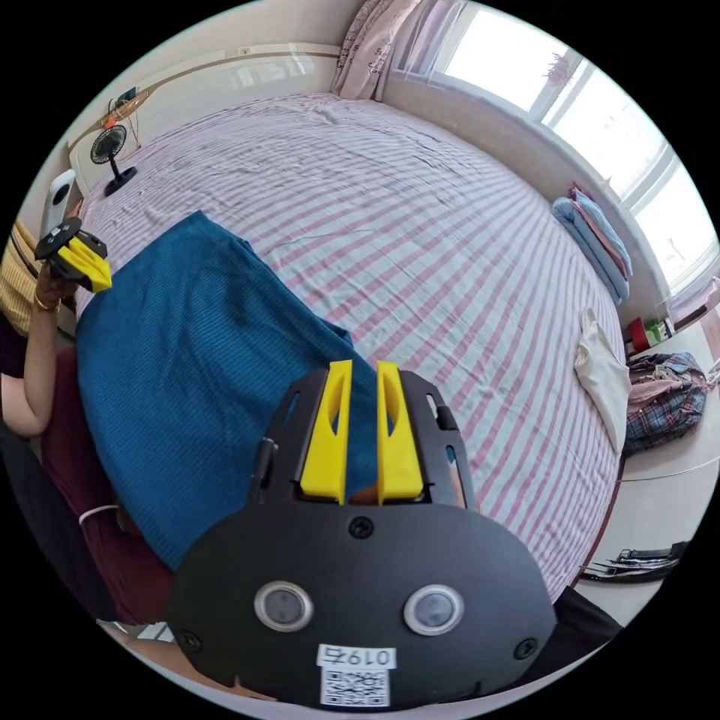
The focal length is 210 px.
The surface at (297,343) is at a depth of 24.5 centimeters.
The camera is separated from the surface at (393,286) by 31.1 centimeters.
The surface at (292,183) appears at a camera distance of 36.2 centimeters.
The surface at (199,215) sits 27.7 centimeters from the camera.
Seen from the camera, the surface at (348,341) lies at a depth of 25.4 centimeters.
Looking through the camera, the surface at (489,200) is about 50.5 centimeters away.
